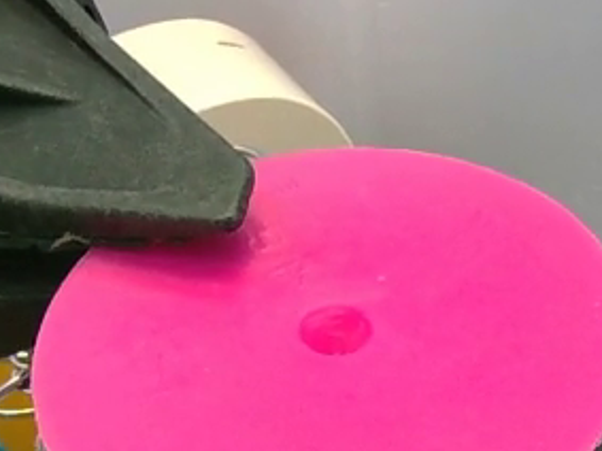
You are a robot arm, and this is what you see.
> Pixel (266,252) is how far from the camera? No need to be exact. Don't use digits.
Twelve centimetres.
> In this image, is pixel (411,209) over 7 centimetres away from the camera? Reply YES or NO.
YES.
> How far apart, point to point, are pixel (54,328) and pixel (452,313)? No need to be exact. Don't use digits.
Five centimetres.
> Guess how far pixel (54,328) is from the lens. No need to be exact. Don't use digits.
Eleven centimetres.
